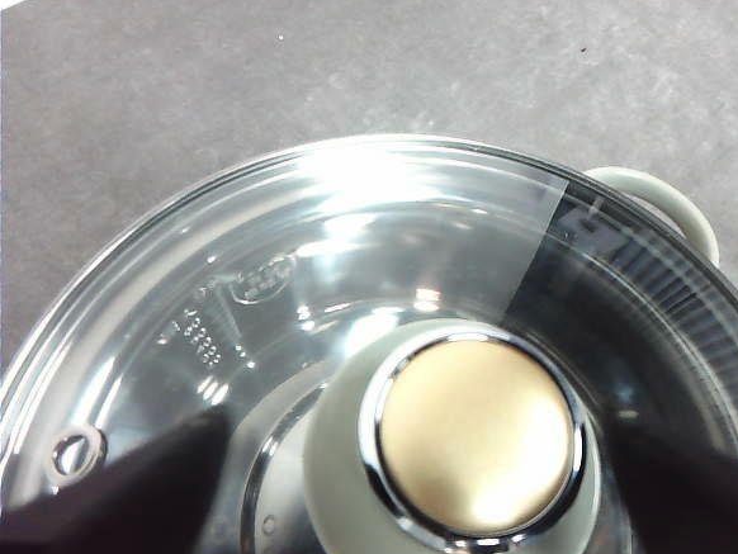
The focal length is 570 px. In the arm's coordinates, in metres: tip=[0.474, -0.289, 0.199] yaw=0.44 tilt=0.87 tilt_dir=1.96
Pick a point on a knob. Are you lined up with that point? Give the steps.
Knob: at (463, 460)
Spot straight below the gripper: (414, 418)
Error right in the picture ≈ 0.008 m
Error up in the picture ≈ -0.013 m
Picture right, in the arm's axes = (cos(yaw), sin(yaw)) = (cos(0.44), sin(0.44)) = (0.905, 0.426)
Picture up, in the arm's axes = (-sin(yaw), cos(yaw)) = (-0.426, 0.905)
Move = error right * picture right + error up * picture up = 0.008 * (0.905, 0.426) + (-0.013) * (-0.426, 0.905) = (0.013, -0.008) m
New position = tip + move = (0.474, -0.289) + (0.013, -0.008) = (0.487, -0.297) m
Distance to move = sqrt(0.013^2 + (-0.008)^2) = 0.015 m
Lined up (within 0.02 m)? 0.015 < 0.02, so yes
